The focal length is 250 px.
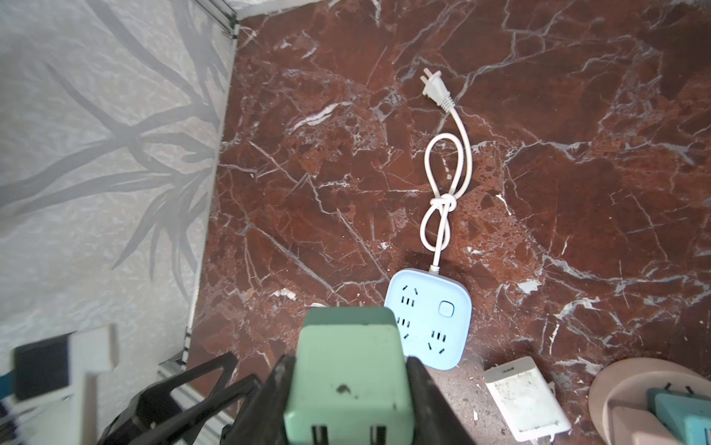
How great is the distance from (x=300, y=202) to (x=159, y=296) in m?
0.386

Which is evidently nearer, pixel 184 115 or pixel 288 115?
pixel 288 115

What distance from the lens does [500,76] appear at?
1.009ft

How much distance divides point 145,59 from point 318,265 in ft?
1.514

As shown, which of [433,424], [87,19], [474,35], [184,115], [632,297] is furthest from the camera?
[184,115]

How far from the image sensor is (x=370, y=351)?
9.1 centimetres

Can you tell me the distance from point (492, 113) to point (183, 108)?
0.564 m

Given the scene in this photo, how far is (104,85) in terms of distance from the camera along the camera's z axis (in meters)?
0.404

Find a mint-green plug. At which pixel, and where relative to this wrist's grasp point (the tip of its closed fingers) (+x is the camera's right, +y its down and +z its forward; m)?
(348, 366), offset (0.002, -0.005, -0.008)

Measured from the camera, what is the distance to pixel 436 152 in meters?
0.334

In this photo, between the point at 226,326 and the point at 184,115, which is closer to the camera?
the point at 226,326

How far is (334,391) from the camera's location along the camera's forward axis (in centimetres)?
7.9

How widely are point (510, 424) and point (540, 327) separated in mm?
100

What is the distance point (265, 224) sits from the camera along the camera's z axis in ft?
1.480

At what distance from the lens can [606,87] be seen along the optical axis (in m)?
0.266

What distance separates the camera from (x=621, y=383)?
0.751 ft

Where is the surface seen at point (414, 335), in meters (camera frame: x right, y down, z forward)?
(0.083, 0.126, 0.304)

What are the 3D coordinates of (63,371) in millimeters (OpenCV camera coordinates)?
(-181, 88, 159)

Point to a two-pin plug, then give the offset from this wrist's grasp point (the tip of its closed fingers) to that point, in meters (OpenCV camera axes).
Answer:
[434,88], offset (0.113, -0.212, 0.223)
